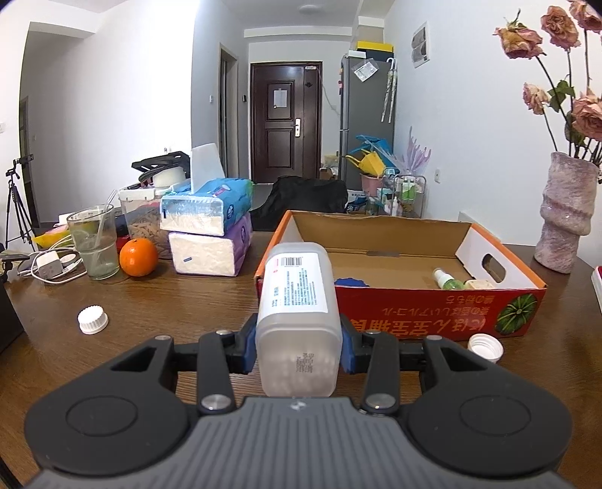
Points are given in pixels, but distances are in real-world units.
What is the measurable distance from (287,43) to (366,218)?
15.396 ft

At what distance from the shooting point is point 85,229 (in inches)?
13.54

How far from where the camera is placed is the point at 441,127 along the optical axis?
156.7 cm

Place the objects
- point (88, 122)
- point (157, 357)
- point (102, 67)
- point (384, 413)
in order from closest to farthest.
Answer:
point (384, 413) → point (157, 357) → point (102, 67) → point (88, 122)

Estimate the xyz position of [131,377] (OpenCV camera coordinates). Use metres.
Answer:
(-0.046, 0.035, 0.062)

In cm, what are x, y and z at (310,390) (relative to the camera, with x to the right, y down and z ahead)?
(0.5, 6.6, 12.3)

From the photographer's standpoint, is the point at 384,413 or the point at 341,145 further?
the point at 341,145

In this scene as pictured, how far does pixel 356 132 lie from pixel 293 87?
2090 millimetres

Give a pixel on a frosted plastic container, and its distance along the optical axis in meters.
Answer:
[297,301], 0.126 meters

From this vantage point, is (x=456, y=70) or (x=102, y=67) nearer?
(x=456, y=70)

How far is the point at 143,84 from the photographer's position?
2158 mm

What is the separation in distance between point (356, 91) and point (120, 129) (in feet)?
8.36

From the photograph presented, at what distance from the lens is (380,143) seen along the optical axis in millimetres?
2398

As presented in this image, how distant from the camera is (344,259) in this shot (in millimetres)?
460

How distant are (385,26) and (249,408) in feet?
12.90

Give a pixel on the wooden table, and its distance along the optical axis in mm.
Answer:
(158,297), 348 mm

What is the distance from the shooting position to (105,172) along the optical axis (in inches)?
100.47

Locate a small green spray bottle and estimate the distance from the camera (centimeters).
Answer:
(444,279), 35.4 centimeters

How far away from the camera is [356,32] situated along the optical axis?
292.4 cm

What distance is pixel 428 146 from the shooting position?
1827mm
